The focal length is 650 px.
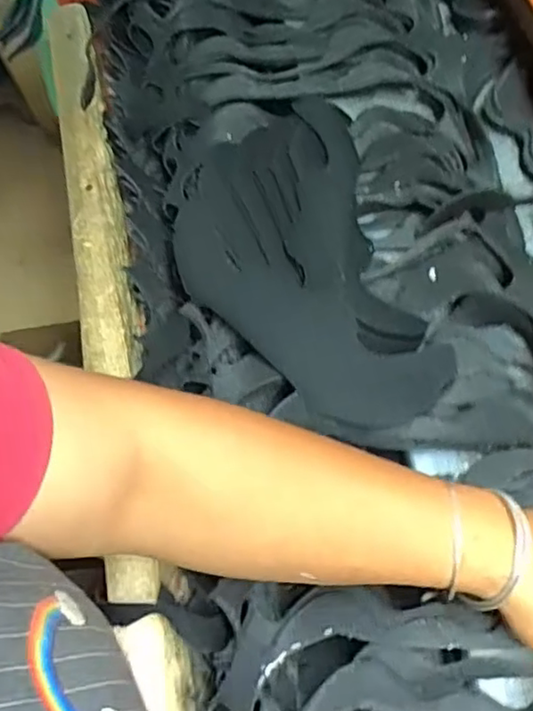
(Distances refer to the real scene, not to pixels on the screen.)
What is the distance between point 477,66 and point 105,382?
1.551 feet

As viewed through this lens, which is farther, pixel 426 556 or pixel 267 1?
pixel 267 1

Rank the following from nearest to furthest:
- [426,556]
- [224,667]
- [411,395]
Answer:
1. [426,556]
2. [224,667]
3. [411,395]

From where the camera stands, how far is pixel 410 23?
0.606 meters

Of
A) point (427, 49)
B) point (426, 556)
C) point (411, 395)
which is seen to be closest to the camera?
point (426, 556)

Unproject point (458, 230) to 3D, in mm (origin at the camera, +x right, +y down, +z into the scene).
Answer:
(144, -94, 500)

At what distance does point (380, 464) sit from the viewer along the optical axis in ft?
1.166

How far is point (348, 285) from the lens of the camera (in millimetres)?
480

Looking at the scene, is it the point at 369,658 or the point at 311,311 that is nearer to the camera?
the point at 369,658

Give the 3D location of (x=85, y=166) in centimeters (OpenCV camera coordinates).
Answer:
(-15.7, -16.3, 56.3)

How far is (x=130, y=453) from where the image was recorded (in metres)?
0.317

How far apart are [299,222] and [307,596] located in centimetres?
27.6

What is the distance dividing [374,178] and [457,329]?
0.151 meters

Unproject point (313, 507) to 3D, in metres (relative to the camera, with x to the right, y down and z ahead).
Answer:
(0.024, 0.077, 0.330)

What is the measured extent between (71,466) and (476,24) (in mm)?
528

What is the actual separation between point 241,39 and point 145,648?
0.532 metres

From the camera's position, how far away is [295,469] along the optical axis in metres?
0.338

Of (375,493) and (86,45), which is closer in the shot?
(375,493)

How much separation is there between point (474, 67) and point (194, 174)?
281 mm

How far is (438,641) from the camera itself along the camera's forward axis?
381 mm

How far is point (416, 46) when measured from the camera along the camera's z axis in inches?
23.21

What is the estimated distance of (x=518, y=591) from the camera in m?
0.337

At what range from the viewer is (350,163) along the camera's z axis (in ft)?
1.787
